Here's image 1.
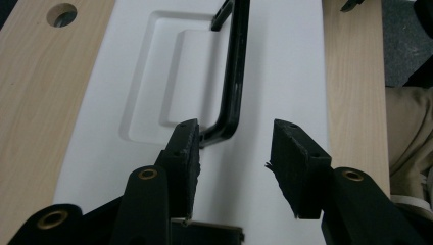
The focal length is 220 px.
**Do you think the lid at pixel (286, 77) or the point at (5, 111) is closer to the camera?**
the lid at pixel (286, 77)

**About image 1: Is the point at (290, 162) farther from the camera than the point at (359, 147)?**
no

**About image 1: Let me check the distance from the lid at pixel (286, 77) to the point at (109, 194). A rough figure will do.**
15 centimeters

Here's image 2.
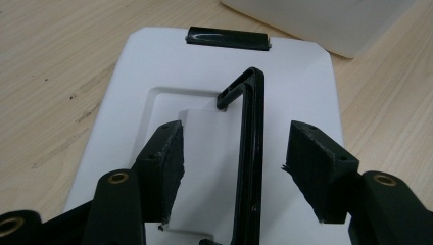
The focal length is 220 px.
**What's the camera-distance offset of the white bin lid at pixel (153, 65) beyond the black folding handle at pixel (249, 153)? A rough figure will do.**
7 centimeters

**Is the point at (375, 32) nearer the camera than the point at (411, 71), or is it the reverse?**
the point at (375, 32)

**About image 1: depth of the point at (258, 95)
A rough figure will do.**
16 centimeters

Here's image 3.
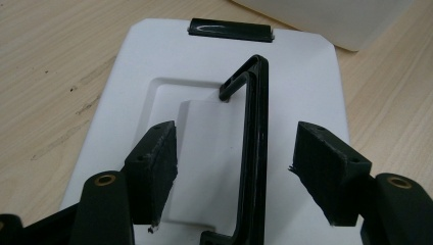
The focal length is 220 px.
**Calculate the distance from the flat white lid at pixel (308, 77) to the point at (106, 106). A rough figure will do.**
15 centimeters

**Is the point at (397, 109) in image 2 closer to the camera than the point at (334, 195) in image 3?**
no

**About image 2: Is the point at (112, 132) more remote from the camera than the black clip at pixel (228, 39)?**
no

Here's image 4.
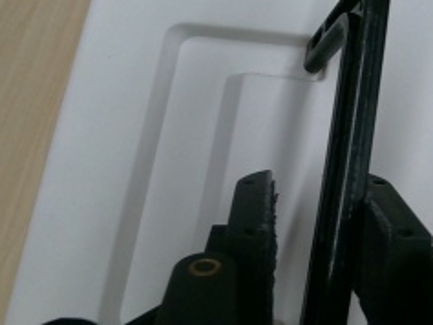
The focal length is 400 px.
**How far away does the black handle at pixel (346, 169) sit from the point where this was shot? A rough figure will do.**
8 centimeters

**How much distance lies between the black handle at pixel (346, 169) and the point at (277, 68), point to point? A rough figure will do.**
8 centimeters

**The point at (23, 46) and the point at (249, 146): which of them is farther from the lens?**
the point at (23, 46)

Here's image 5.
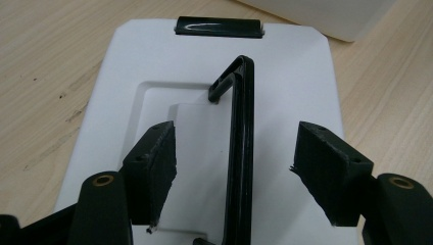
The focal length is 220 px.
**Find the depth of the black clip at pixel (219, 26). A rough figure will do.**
18 centimeters

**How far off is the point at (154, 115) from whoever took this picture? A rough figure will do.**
16 centimeters

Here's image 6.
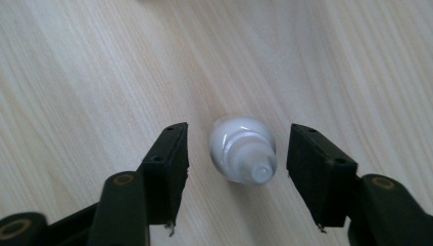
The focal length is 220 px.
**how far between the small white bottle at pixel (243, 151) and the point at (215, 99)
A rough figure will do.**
6 centimeters

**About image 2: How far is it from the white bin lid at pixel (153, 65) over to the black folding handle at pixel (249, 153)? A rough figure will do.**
11 centimeters

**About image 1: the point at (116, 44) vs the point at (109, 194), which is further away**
the point at (116, 44)

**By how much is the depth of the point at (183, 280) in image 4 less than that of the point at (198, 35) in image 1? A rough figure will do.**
12 centimeters

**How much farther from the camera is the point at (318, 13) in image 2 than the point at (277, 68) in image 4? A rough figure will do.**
3 centimeters

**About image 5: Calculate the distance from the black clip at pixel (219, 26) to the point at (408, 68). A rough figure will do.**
17 centimeters

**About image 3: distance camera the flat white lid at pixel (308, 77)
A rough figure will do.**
17 centimeters

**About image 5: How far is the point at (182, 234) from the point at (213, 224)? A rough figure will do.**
2 centimeters

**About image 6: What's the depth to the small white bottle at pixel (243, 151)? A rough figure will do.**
10 centimeters

